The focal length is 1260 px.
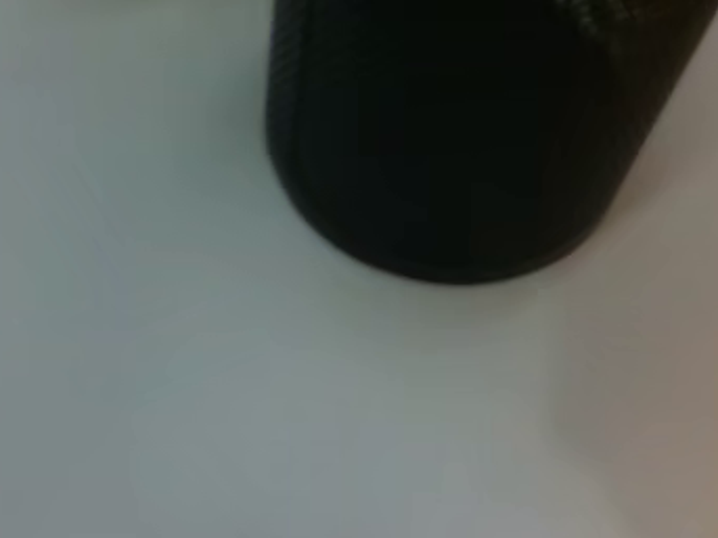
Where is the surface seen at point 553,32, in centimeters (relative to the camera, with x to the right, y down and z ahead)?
(3.0, -3.7, 19.9)

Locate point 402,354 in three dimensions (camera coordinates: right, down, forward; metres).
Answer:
(0.009, 0.017, 0.257)

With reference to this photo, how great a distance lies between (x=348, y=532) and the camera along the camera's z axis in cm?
23.7

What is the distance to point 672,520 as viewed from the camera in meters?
0.25

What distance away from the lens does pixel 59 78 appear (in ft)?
0.94

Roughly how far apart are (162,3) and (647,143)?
0.386 ft

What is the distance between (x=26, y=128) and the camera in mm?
277

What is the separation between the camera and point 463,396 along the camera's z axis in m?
0.25

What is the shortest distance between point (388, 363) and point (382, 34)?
0.246 feet

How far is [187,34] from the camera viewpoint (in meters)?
0.30

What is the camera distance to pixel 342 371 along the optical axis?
0.25 m

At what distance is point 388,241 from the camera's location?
10.06 inches

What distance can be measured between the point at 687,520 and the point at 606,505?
1.5cm

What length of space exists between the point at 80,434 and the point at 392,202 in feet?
0.24

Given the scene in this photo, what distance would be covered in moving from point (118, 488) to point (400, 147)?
8.3 cm

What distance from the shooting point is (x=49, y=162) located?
27.3 centimetres

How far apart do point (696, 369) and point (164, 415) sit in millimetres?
108

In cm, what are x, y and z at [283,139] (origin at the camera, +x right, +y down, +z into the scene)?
(-1.6, -2.7, 26.1)
